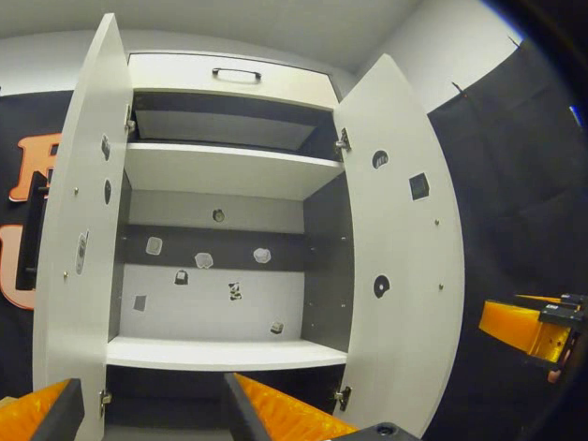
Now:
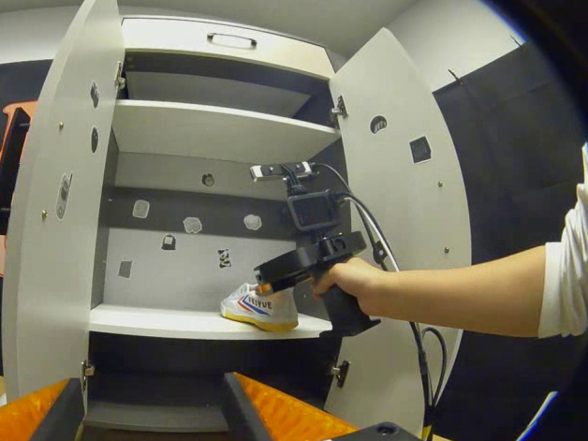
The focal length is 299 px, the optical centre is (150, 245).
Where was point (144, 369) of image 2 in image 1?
[159, 395]
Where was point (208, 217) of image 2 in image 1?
[218, 252]
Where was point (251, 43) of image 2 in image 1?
[255, 77]
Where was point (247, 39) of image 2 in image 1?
[251, 73]
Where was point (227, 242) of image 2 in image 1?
[238, 275]
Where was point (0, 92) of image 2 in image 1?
[14, 123]
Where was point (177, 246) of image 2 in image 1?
[189, 281]
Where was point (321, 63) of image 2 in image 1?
[325, 93]
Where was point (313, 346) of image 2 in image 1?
[318, 374]
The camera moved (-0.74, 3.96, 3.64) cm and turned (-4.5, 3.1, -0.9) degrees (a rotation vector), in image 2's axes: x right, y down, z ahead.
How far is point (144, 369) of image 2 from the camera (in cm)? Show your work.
In image 1: (159, 395)
Lens distortion: too large to triangulate
Depth by eye ≈ 68.5 cm
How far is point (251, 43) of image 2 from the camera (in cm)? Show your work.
In image 1: (255, 77)
Lens distortion: too large to triangulate
Depth by eye ≈ 51.1 cm
